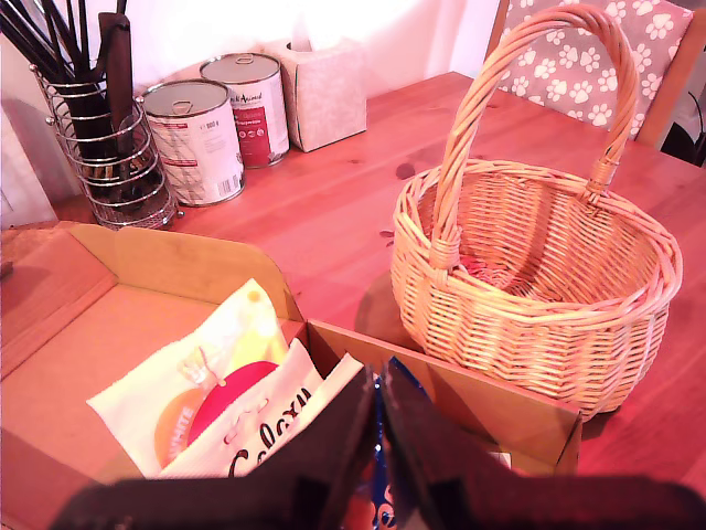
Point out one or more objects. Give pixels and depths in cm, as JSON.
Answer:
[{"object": "Galaxy bag", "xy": [266, 424], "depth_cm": 28.5}, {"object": "red-and-orange pouch", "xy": [189, 387], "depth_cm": 27.4}, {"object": "chair", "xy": [667, 75], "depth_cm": 66.1}]

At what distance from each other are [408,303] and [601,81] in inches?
21.63

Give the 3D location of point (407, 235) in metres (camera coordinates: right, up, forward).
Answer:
(0.034, 0.026, 0.362)

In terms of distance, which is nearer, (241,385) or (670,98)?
(241,385)

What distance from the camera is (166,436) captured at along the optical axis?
25.8cm

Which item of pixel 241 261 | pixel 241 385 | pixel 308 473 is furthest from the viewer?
pixel 241 261

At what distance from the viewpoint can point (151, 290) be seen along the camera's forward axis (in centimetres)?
44.5

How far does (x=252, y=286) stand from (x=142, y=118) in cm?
29.8

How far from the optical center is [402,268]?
374 mm

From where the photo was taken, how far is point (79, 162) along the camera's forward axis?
1.612 ft

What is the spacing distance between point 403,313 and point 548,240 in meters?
0.163

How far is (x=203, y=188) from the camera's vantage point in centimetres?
57.7

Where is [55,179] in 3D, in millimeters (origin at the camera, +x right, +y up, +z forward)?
(-352, 106, 579)

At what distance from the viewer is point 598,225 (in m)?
0.407

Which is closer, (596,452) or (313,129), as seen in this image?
(596,452)

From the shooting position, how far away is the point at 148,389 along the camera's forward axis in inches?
10.13

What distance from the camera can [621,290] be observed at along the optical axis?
0.388 meters

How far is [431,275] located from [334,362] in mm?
106
